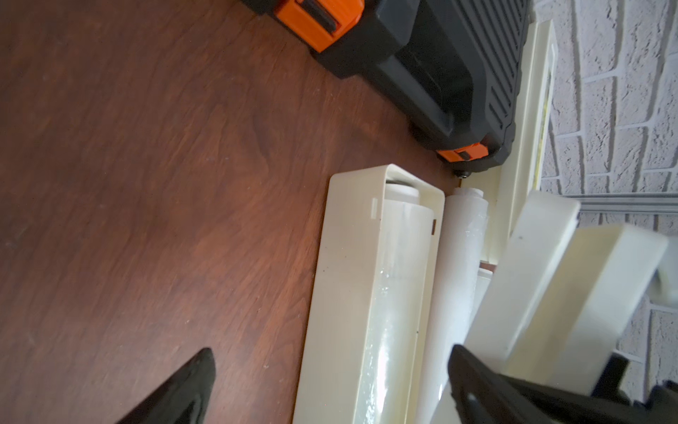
1. From the camera, how far is point (149,220)? Round it. Answer in a sentence.
I'd estimate 13 cm.
2. Can you see whether point (455,31) or point (179,163) is farther from the camera? Answer in a sentence.
Point (455,31) is further away.
3. Can you tell how much farther the camera is from point (292,28) than from point (140,107)? Round it. Answer in a sentence.
Point (292,28) is 4 cm farther back.
4. Please compute the straight-line distance between point (292,28) and point (140,107). Round it. Tell me briefly.
~11 cm
5. How far off is point (90,128) from whoever took this picture? Round it. Answer in a sentence.
It's 11 cm away.
6. camera to point (390,63) distance pls
Round it. Tell me briefly.
Depth: 18 cm.
